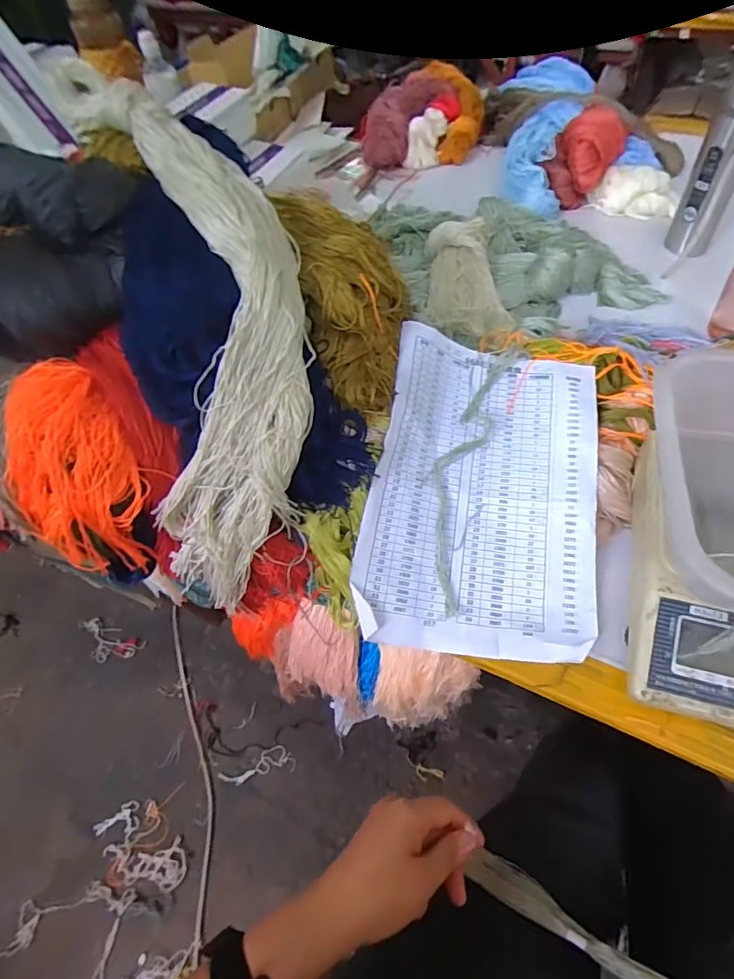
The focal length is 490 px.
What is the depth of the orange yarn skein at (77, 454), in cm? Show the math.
Endpoints: (72, 360), (80, 568)
Actual span: about 16.4 cm
Span in pixels = sqrt((80 - 72)^2 + (568 - 360)^2) = 208 px
Depth = focal length * actual span / span in pixels = 490 * 16.4 / 208 = 38.6 cm
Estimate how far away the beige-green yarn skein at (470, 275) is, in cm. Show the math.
Endpoints: (439, 224), (478, 343)
Actual span: about 16.2 cm
Span in pixels = sqrt((478 - 439)^2 + (343 - 224)^2) = 125 px
Depth = focal length * actual span / span in pixels = 490 * 16.2 / 125 = 63.5 cm
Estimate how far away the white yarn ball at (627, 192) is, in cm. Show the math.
Endpoints: (589, 194), (676, 206)
Actual span: about 14.4 cm
Span in pixels = sqrt((676 - 589)^2 + (206 - 194)^2) = 88 px
Depth = focal length * actual span / span in pixels = 490 * 14.4 / 88 = 80.2 cm
